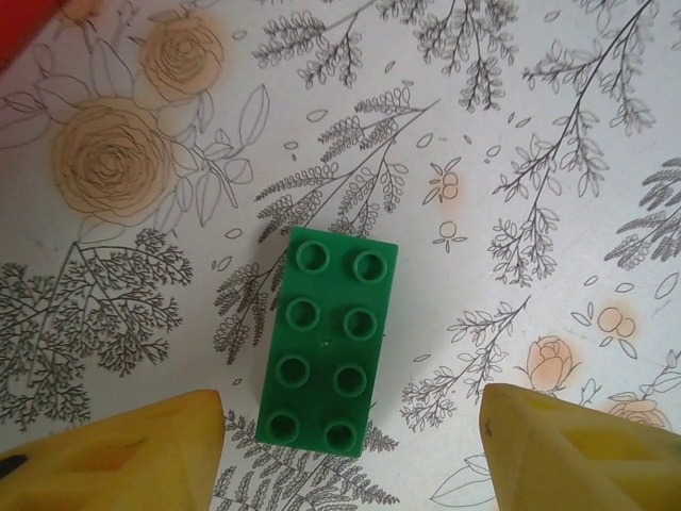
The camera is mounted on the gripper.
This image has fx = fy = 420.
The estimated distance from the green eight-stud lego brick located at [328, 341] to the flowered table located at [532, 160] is 91 mm.
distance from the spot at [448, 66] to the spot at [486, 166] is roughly 36 mm
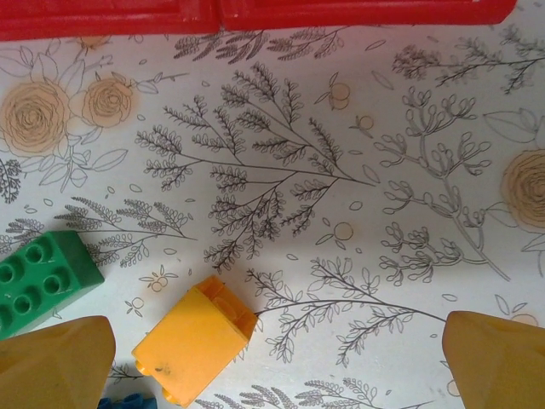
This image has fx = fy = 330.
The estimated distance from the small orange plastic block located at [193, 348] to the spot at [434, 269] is 115 mm.
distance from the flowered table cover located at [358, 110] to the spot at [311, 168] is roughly 38 mm
